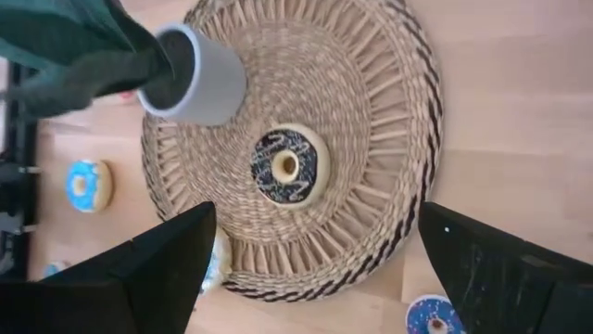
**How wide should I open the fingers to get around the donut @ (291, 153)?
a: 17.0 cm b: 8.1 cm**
b: 8.1 cm

